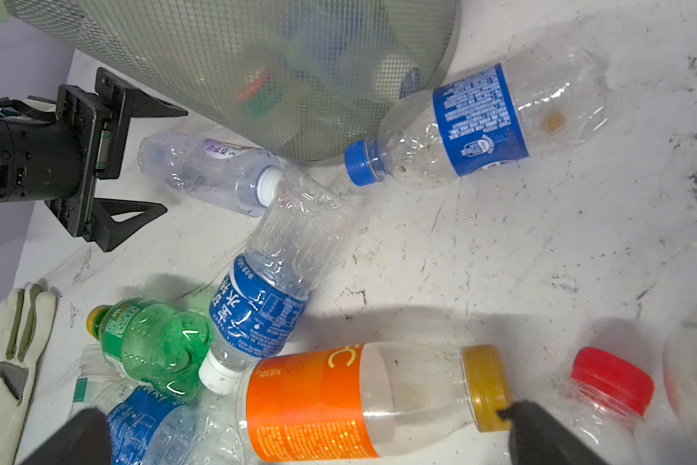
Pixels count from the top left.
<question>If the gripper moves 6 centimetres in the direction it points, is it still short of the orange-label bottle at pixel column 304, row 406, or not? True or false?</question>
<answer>True</answer>
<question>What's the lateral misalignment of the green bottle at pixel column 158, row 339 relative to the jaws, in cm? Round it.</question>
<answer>Left: 11 centimetres</answer>
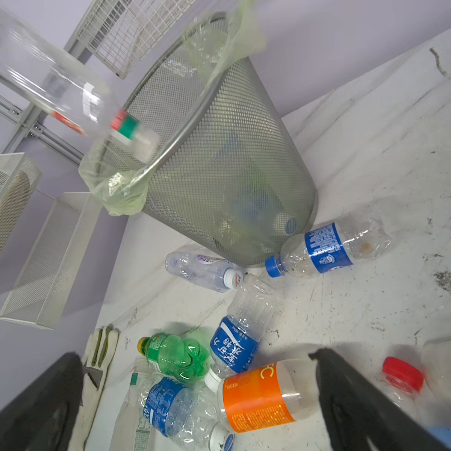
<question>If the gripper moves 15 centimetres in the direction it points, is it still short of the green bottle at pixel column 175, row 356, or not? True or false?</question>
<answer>True</answer>
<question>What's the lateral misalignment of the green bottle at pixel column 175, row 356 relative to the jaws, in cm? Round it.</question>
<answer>Left: 3 centimetres</answer>
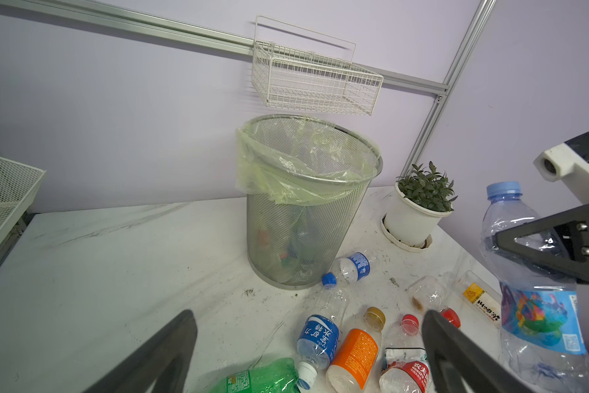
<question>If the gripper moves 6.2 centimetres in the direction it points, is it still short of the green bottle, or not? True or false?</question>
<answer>True</answer>
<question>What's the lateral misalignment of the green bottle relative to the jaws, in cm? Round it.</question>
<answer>Left: 5 centimetres</answer>
